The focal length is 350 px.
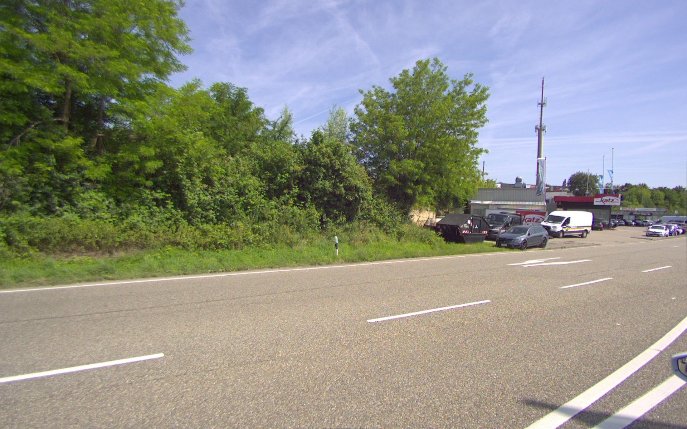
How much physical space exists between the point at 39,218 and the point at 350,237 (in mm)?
11983

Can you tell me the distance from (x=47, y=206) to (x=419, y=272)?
12921 millimetres

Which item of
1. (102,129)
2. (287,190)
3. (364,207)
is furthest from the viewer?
(364,207)

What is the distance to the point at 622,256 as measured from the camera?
16.1 metres

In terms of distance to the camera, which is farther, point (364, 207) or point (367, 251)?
point (364, 207)

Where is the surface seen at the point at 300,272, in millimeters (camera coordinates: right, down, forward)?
(-1344, 1583, 10448)

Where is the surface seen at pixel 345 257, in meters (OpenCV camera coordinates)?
(-0.03, 1.58, 14.26)

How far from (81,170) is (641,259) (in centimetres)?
2242

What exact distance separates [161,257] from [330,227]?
29.4 ft

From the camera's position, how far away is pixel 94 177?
1376 cm

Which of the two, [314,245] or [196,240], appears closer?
[196,240]

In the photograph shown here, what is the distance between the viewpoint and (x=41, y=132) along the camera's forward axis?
1177 cm

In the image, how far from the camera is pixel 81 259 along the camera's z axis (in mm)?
11193

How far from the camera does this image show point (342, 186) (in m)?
18.6

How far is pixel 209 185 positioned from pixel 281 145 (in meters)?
3.68

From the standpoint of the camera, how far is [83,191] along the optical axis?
12.8m

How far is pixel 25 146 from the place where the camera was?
1223 centimetres

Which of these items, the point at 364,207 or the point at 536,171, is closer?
the point at 364,207

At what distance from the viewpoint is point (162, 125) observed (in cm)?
1365

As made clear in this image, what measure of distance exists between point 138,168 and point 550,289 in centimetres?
1507

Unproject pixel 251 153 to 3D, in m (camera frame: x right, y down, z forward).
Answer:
(-4.72, -3.06, 17.57)

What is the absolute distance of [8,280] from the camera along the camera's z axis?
338 inches

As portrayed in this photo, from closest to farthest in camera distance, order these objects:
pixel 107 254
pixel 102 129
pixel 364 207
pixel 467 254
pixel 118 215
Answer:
pixel 107 254 → pixel 118 215 → pixel 102 129 → pixel 467 254 → pixel 364 207
